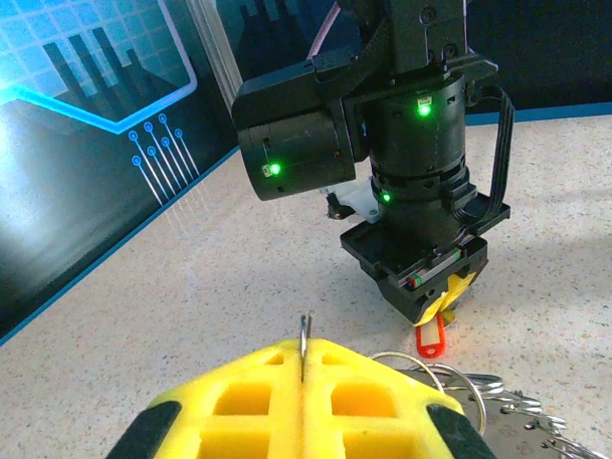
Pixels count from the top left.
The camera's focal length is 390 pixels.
Ignoring left-right and up-down, how far ahead of the fingers along the gripper's axis is the red key at [430, 336]? No need to be exact. Spell it out. -> Seventeen centimetres
So is the red key at [430, 336] left of the fingers, or right of them? -> Right
